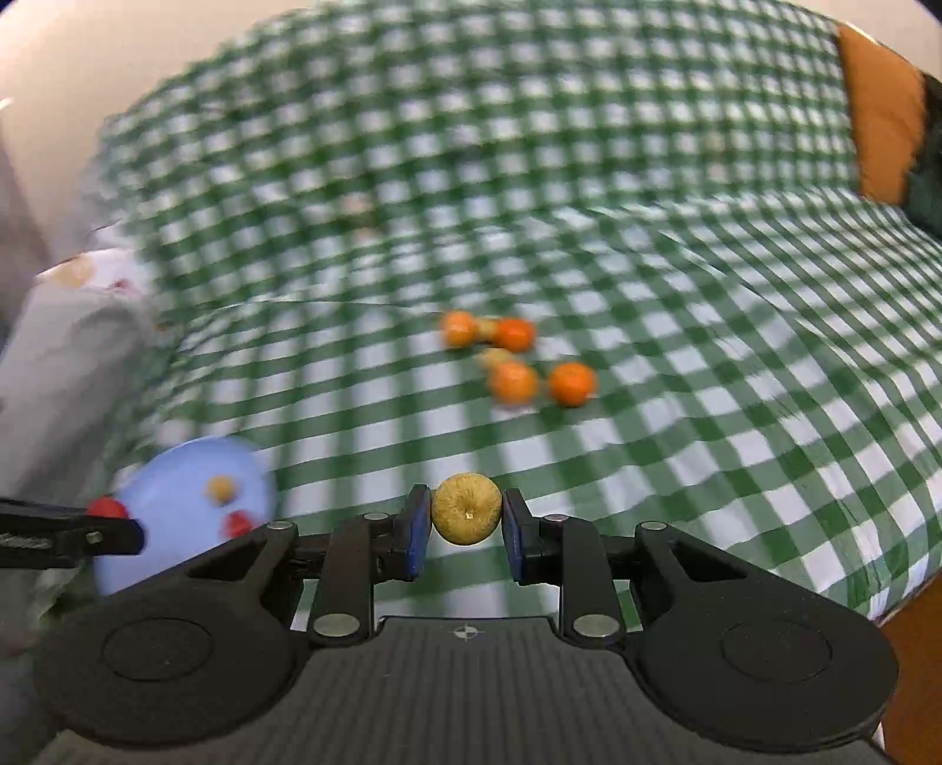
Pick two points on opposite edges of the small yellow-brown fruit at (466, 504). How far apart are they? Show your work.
Real span ≈ 2.3 cm
Edges: (466, 472), (466, 545)
Span in pixels = 545 − 472 = 73 px
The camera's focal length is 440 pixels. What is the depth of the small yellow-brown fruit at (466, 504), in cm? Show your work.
Distance from the camera = focal length × real span ÷ span in pixels = 440 × 2.3 ÷ 73 = 13.9 cm
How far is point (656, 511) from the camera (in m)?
0.277
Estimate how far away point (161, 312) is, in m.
0.570
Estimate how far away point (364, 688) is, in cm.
4.4
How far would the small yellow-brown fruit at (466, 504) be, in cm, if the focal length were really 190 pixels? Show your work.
Distance from the camera = focal length × real span ÷ span in pixels = 190 × 2.3 ÷ 73 = 6.0 cm
